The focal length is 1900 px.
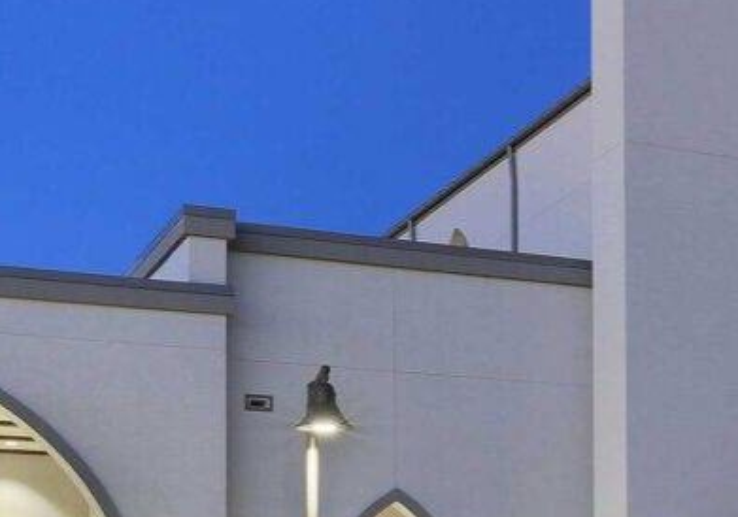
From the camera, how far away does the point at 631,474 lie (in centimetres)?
2489

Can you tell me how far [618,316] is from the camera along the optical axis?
83.4 feet

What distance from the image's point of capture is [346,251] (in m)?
25.7

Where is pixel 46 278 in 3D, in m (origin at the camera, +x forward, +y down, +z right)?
(23.68, 0.25, -3.90)

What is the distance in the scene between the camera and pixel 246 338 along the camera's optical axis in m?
25.0

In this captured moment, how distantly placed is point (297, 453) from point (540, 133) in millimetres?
8201

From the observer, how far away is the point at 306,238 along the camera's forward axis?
83.3 ft

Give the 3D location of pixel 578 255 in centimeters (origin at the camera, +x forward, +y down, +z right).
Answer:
(2887, -5, 318)

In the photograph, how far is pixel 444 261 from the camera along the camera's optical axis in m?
26.2

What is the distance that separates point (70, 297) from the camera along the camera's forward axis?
2377 centimetres

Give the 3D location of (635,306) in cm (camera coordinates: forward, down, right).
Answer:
(2527, 64, 355)

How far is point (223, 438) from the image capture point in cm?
2410

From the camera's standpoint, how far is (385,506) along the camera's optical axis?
25322mm
